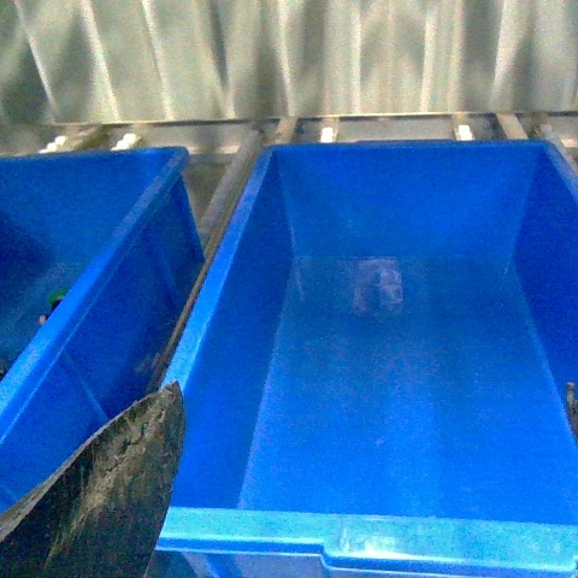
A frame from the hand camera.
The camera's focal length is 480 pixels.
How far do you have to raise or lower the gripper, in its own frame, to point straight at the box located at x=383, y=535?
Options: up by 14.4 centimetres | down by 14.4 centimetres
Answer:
down by 14.4 centimetres
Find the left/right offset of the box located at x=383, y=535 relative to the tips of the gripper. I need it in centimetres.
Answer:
right by 1.5 centimetres
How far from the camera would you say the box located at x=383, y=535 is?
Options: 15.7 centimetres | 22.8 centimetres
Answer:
22.8 centimetres
